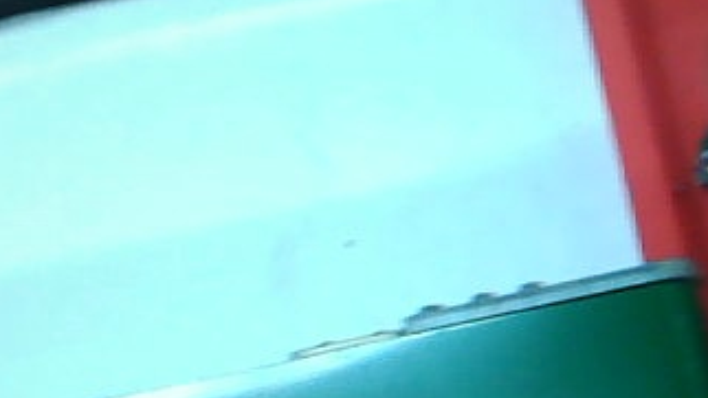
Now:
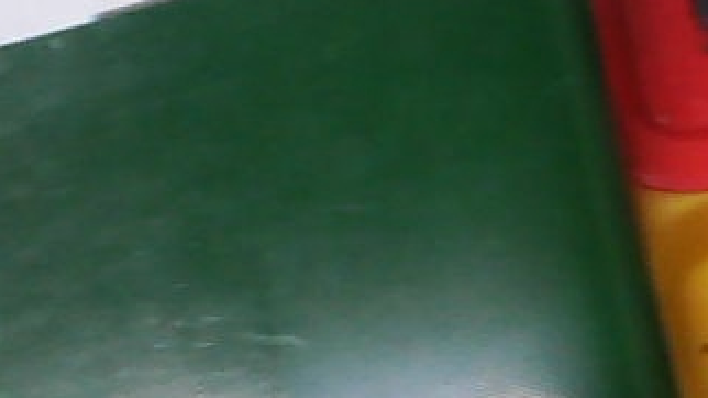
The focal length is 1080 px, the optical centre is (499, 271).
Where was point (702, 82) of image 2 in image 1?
out of view
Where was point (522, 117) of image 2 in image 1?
out of view
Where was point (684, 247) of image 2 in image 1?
out of view
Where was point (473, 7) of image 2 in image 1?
[618, 370]
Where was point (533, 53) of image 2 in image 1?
out of view
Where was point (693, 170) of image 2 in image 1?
out of view
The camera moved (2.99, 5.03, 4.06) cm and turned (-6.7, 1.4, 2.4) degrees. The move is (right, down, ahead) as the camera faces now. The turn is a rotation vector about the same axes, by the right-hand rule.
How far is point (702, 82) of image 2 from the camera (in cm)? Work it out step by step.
Same point in image 1: out of view, so can't triangulate
Depth ≈ 30.1 cm
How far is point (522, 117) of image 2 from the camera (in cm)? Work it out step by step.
Same point in image 1: out of view, so can't triangulate
Depth ≈ 23.4 cm
